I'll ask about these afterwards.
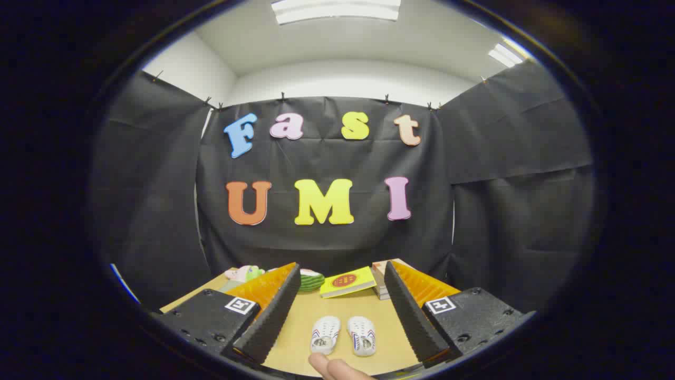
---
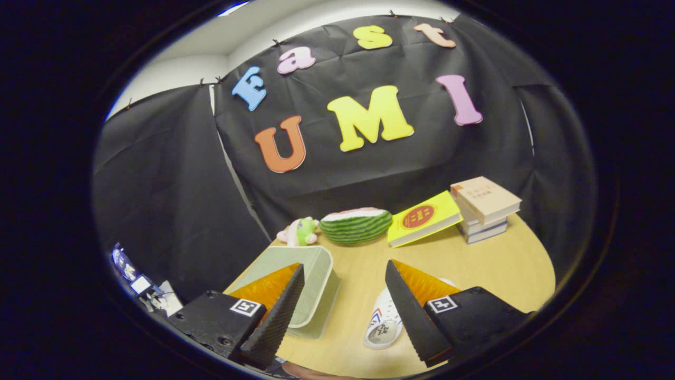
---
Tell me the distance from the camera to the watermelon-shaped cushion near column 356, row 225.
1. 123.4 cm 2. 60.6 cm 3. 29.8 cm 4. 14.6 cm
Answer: 2
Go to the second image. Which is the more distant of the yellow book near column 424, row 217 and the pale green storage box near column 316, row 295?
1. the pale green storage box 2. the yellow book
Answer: 2
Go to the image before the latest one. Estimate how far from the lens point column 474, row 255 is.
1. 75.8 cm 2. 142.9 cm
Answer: 1
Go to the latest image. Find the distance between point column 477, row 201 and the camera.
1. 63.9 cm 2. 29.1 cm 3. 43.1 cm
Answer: 3
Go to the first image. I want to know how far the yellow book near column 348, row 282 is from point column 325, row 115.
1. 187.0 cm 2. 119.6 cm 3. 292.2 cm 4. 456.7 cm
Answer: 2
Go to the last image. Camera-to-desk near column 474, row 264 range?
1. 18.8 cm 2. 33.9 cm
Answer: 2
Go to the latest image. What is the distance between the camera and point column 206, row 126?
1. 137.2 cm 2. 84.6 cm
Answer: 2
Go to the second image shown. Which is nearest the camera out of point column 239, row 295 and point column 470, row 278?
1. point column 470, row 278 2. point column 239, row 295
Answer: 2
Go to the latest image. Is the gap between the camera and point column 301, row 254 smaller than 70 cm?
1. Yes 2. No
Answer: 1
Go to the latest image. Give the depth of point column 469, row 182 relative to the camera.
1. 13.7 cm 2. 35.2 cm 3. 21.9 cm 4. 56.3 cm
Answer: 4
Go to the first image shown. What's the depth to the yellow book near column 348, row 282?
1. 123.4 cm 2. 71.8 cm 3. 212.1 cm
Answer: 2
